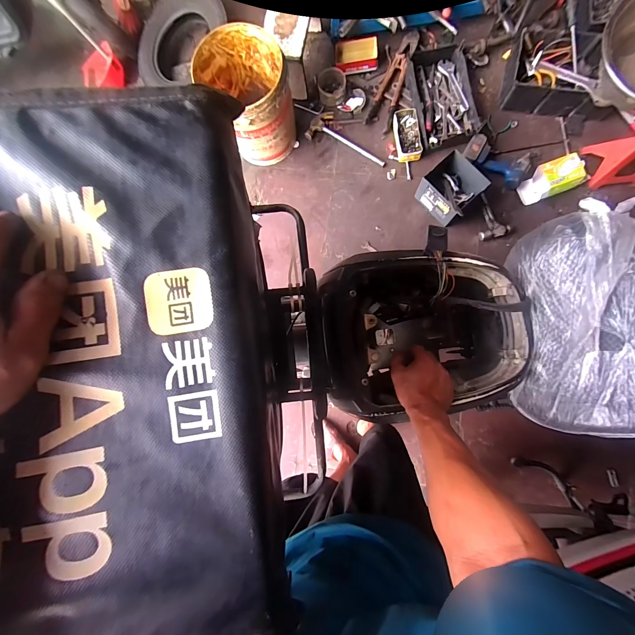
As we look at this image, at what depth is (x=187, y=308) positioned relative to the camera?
23.1 centimetres

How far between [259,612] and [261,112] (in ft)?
3.866

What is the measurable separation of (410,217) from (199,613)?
125.2cm

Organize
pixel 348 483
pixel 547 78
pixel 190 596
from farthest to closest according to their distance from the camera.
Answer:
pixel 547 78, pixel 348 483, pixel 190 596

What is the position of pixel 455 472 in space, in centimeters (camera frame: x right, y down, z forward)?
(14.5, 16.2, 31.2)

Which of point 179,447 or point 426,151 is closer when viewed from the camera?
point 179,447

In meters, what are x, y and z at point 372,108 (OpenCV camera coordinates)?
(0.230, -0.874, 1.218)

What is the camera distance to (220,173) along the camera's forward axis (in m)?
0.249

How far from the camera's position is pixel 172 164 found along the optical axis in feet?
0.778

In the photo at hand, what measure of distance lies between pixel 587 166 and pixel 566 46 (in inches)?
17.30

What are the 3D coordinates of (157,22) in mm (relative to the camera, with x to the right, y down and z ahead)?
(-739, -1366, 1356)

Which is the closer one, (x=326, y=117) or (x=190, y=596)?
(x=190, y=596)

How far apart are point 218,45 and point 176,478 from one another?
1342 mm

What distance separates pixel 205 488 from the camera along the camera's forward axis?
0.226m

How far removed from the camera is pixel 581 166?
1.071 metres

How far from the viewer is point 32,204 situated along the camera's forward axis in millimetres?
224

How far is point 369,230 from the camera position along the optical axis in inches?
47.87

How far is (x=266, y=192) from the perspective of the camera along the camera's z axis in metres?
1.280

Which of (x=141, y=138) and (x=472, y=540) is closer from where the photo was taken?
(x=141, y=138)

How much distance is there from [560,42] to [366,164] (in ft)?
2.643

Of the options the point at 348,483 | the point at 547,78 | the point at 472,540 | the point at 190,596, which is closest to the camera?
the point at 190,596

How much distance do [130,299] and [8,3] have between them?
2044mm

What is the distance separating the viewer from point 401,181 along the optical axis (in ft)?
3.931
